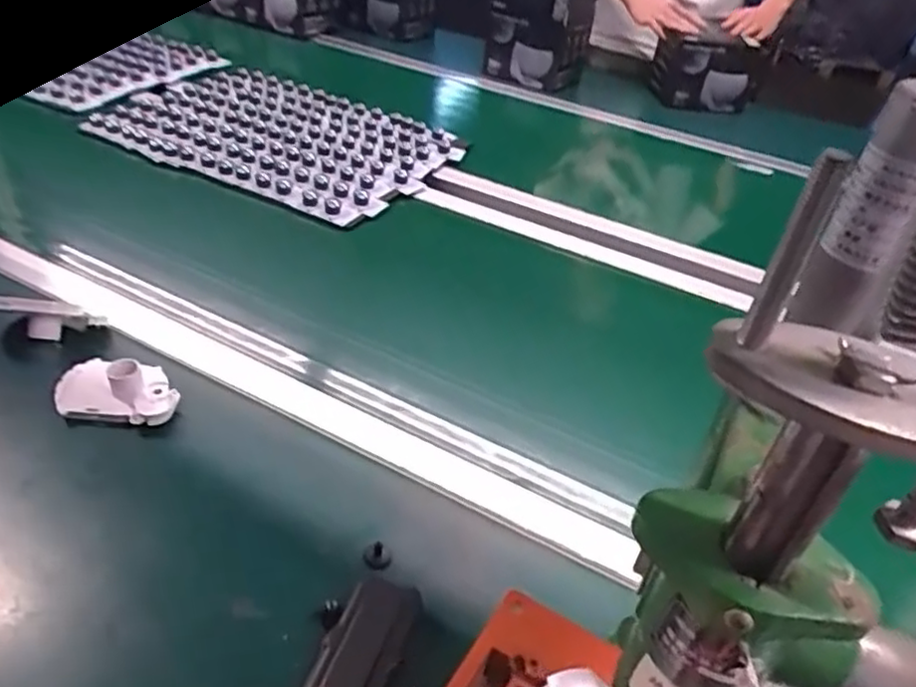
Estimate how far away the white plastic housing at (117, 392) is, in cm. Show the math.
Endpoints: (55, 384), (180, 397)
Real size ≈ 10.7 cm
Size in the image = √((180 - 55)² + (397 - 384)²) = 126 px
Focal length ≈ 690 px
Depth = focal length · real size / size in the image = 690 · 10.7 / 126 = 58.6 cm
